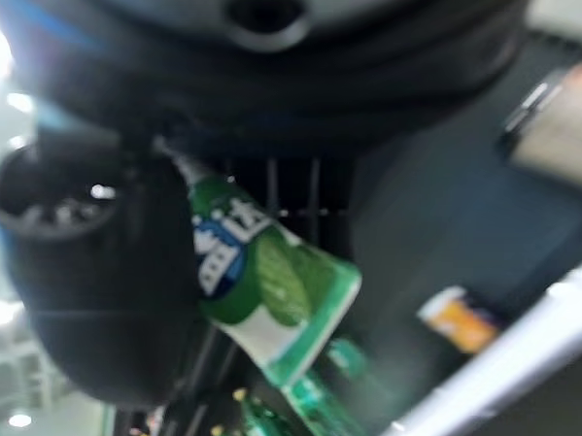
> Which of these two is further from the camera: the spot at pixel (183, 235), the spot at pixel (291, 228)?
the spot at pixel (291, 228)
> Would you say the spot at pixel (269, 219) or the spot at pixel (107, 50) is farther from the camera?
the spot at pixel (269, 219)
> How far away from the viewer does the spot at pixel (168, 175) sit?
roughly 6.6 centimetres
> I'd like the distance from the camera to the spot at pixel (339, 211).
roughly 13.1 centimetres
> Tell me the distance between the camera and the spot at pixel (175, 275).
roughly 7.5 centimetres
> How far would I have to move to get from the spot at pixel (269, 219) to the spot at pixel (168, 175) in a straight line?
roughly 4.0 centimetres
